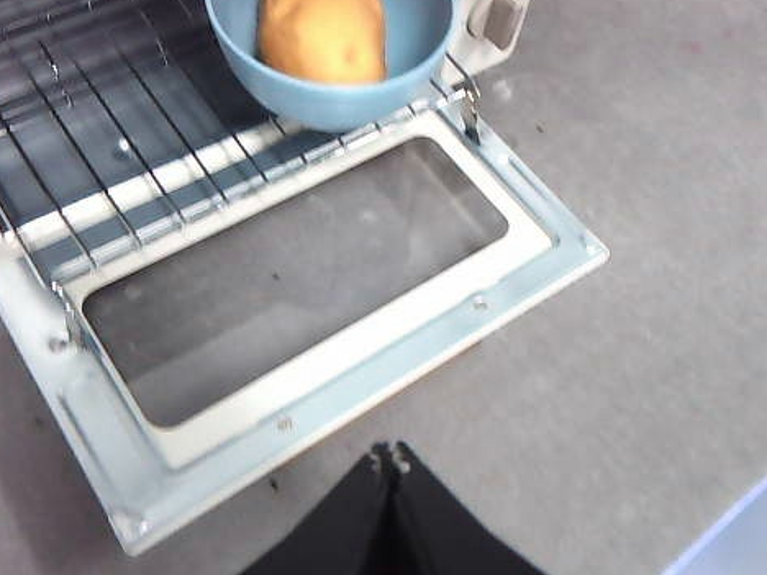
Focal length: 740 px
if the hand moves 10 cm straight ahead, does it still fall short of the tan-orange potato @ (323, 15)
yes
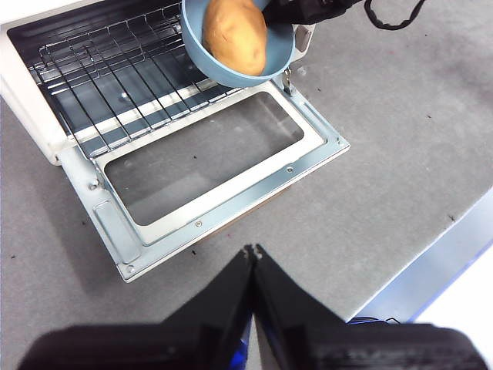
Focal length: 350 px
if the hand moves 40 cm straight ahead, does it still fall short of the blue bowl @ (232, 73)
no
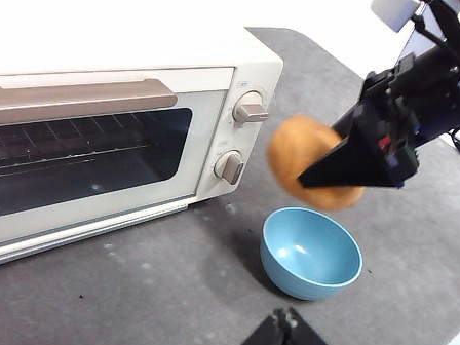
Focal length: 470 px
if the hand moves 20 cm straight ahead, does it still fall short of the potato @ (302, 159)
yes
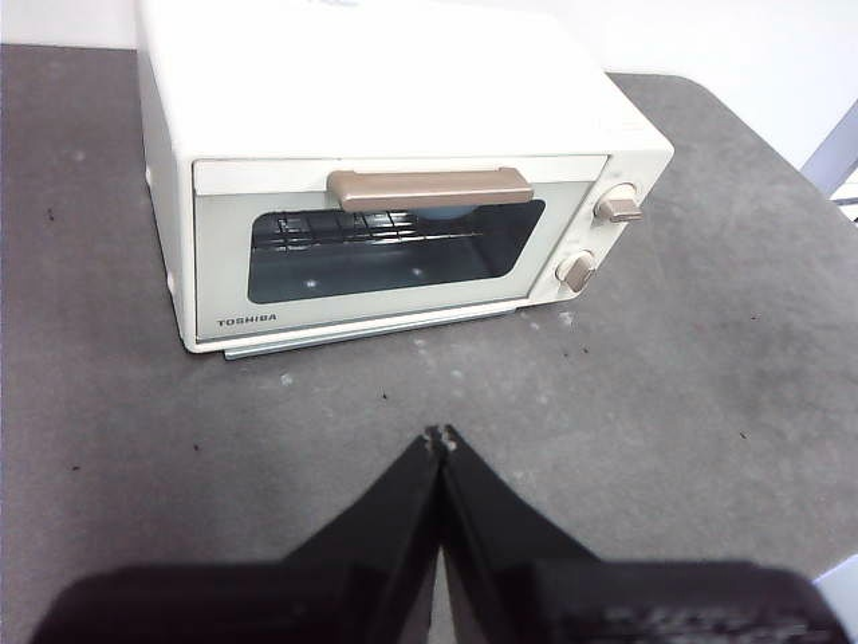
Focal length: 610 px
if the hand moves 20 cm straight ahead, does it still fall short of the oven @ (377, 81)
yes
